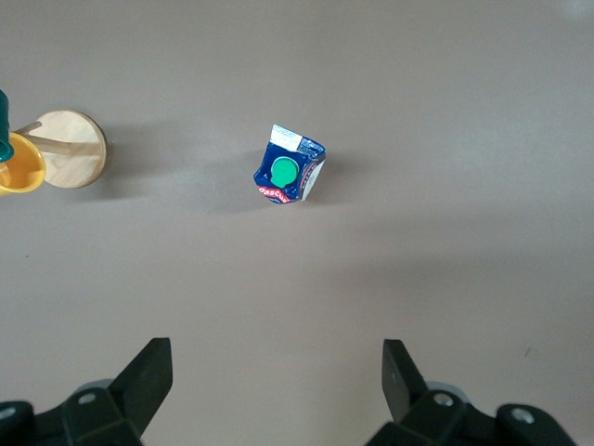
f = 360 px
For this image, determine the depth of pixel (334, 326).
0.644 m
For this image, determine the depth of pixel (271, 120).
0.608 m
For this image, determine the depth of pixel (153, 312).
0.642 m
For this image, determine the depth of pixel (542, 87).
0.603 m
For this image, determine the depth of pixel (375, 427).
0.664 m
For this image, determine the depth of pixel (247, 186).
0.619 m
